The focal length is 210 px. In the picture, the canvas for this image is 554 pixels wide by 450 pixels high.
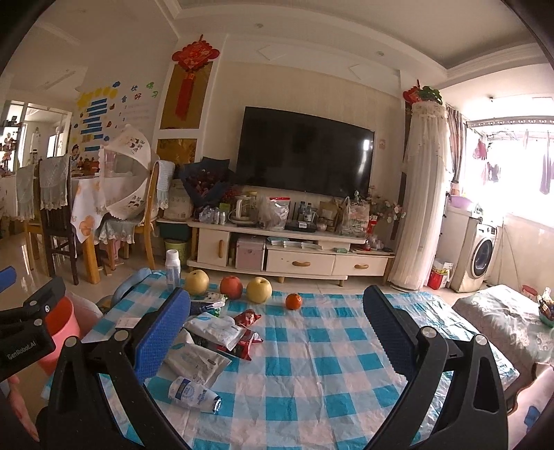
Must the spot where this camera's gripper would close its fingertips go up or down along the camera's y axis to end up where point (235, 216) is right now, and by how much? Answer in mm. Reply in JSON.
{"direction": "up", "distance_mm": 135}

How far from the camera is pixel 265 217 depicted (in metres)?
1.623

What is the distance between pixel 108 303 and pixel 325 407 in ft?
3.015

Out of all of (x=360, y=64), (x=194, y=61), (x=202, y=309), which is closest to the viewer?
(x=202, y=309)

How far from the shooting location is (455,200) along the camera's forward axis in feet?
6.001

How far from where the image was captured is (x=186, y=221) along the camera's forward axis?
160.4 centimetres

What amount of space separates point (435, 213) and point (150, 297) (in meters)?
2.052

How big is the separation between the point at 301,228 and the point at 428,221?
45.41 inches

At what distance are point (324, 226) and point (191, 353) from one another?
1.595 m

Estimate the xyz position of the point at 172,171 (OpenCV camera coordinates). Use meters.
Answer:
(-0.904, -0.494, 1.609)

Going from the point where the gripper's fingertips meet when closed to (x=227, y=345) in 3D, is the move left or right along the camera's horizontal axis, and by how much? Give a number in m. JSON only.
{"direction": "left", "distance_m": 0.106}

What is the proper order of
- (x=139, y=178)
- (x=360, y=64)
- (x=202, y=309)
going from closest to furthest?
(x=202, y=309), (x=139, y=178), (x=360, y=64)

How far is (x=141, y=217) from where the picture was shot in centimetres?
138.0

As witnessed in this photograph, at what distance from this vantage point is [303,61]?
1590 millimetres

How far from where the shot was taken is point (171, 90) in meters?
1.551

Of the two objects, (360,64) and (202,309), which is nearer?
(202,309)

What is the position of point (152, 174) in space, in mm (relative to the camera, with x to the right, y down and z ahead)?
(-908, -393, 1309)

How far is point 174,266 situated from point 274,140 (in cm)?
145.4

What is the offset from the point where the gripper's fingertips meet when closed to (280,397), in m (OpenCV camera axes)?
(0.002, 0.278, 0.178)

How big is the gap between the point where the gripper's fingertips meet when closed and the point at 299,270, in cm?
160.4

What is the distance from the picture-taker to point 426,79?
1601mm

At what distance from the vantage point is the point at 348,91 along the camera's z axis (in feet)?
5.555

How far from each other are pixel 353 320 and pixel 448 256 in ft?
6.939

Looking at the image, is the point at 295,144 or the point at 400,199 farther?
the point at 400,199

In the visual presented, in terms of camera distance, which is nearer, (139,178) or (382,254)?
(139,178)

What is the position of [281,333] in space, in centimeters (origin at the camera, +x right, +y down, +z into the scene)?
(0.7, 27.0, 50.8)

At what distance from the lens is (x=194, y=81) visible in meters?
1.552
